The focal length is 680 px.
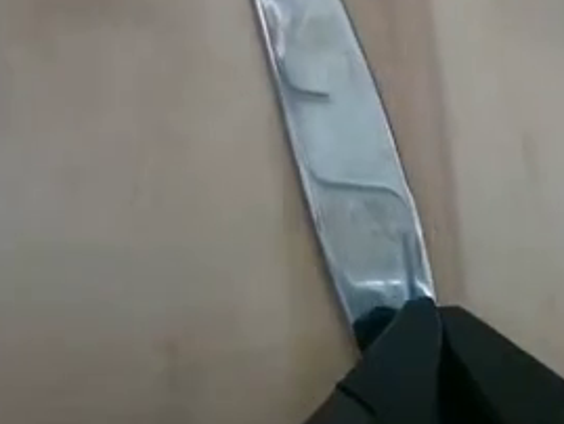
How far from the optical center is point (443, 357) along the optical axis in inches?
3.40

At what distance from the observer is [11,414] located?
96mm

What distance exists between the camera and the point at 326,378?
12.0 cm

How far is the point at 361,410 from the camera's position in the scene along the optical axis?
0.228 feet

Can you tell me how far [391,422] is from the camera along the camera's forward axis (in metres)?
0.066

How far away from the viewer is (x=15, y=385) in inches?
3.81

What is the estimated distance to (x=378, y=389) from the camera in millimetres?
74

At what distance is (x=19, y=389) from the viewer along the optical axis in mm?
97
